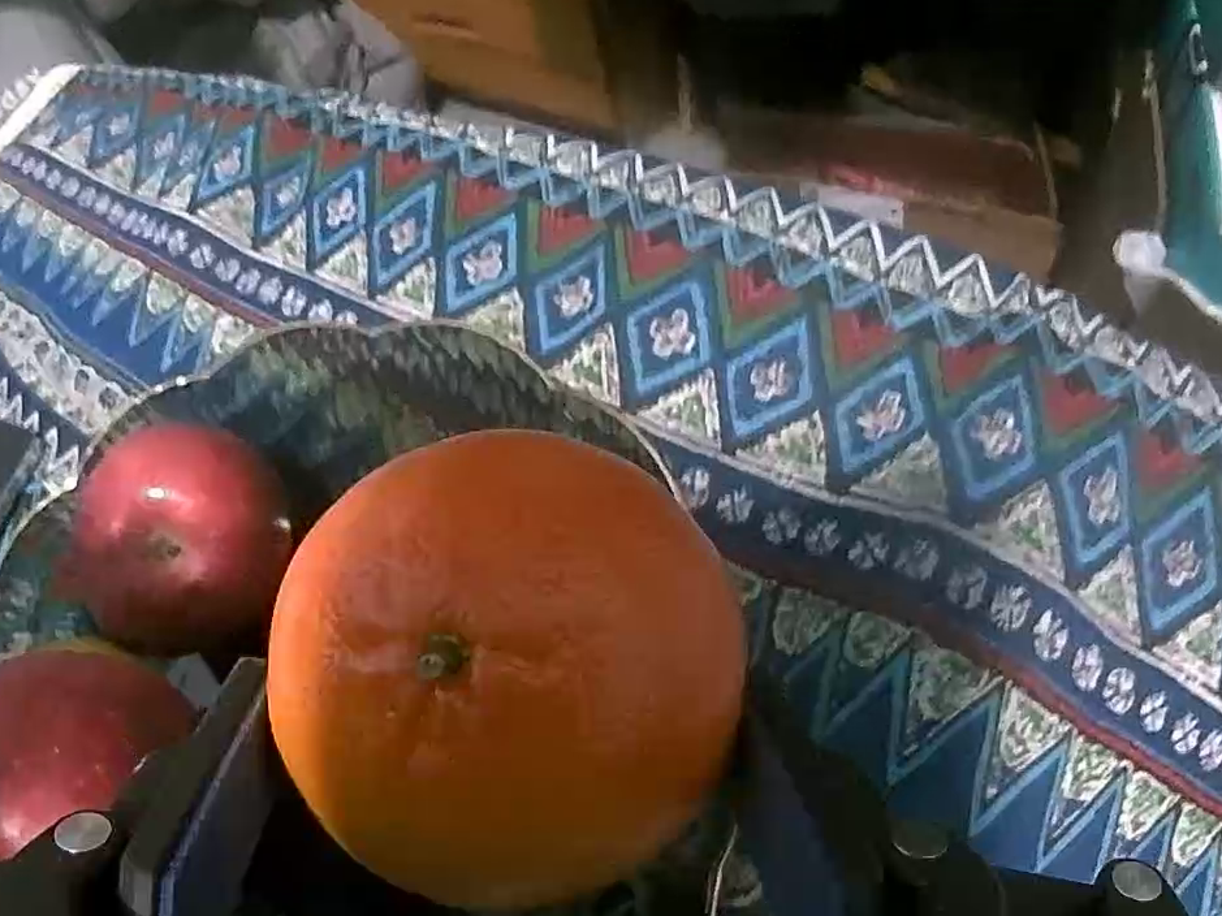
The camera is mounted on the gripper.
From the image, the width of the big orange near x=506, y=634 is estimated at 60 mm.
Looking through the camera, the big orange near x=506, y=634 is about 88 mm away.
